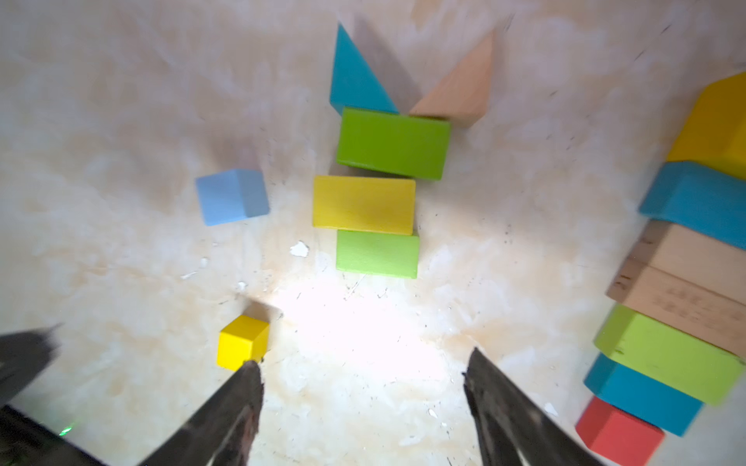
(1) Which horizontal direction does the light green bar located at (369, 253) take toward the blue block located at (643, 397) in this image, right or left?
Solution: right
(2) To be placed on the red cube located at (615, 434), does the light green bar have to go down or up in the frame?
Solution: down
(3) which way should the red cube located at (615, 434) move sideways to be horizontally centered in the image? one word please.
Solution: left
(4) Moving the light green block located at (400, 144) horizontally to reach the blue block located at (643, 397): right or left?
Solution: right
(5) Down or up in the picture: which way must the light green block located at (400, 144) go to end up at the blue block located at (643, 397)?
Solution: down
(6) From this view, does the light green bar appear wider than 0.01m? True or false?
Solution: true
